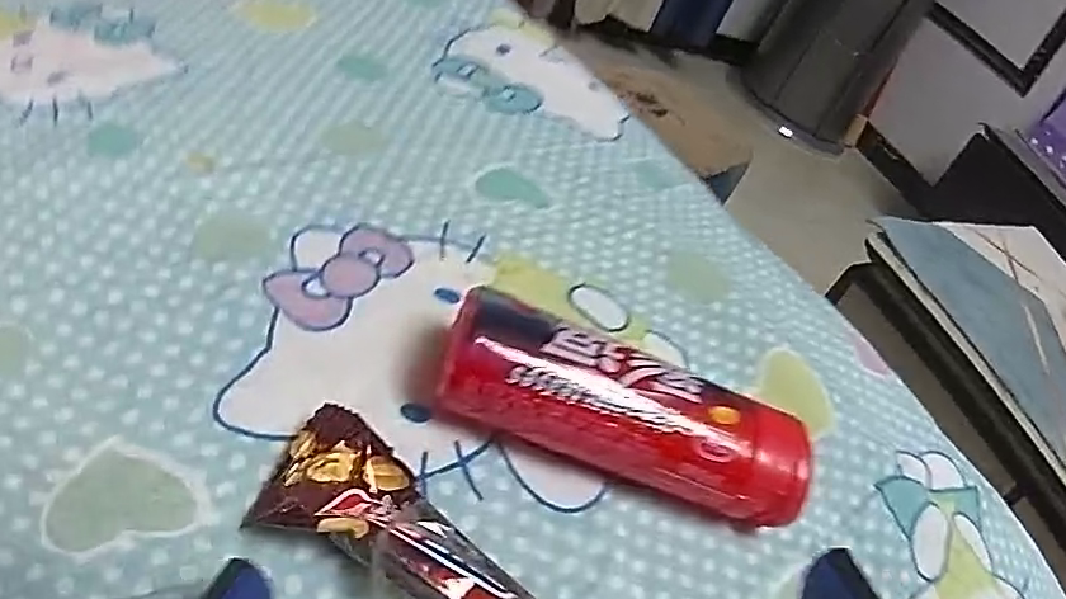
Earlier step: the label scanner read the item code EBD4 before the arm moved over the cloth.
(1) How far is the dark brown snack wrapper at (434, 564) from me, looking through this camera?
Solution: 5.5 inches.
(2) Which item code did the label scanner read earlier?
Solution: Item code EBD4
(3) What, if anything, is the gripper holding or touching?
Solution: The gripper isn't holding anything.
(4) Would you mind estimating how wide the red tube at (622, 411) is?
Solution: 1.2 inches.
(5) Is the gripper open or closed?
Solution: The gripper is open.
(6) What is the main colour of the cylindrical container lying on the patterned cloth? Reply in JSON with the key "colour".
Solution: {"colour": "red"}
(7) depth of the red tube at (622, 411)
Solution: 6.8 inches.
